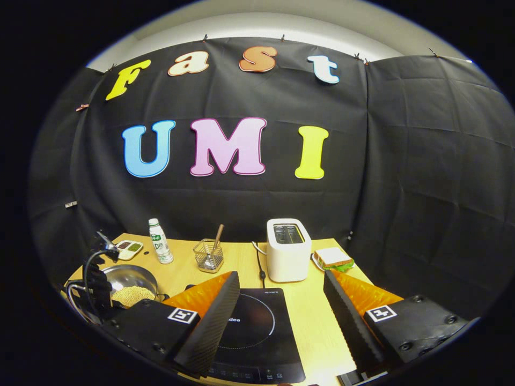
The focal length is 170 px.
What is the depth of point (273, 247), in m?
0.464
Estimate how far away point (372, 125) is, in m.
0.898
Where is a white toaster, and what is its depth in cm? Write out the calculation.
Position in the image: (288, 251)
Edge pixels: (266, 250), (310, 250)
Span in pixels = 310 - 266 = 44 px
Actual span ≈ 12.5 cm
Depth = focal length × actual span / span in pixels = 170 × 12.5 / 44 = 48.3 cm
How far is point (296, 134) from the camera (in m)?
0.846
